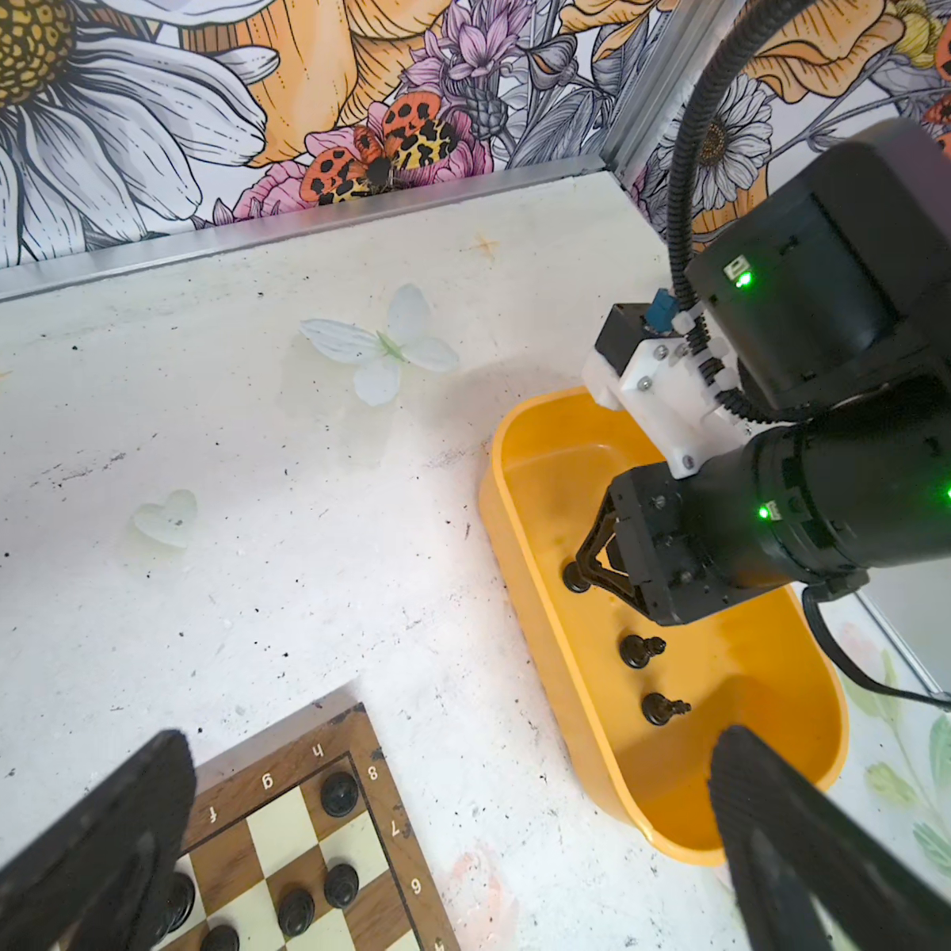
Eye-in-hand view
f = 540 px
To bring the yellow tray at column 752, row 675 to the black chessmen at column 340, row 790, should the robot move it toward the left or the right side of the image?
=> left
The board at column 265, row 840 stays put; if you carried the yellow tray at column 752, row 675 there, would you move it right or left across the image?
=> left
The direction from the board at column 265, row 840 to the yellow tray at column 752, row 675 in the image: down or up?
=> up
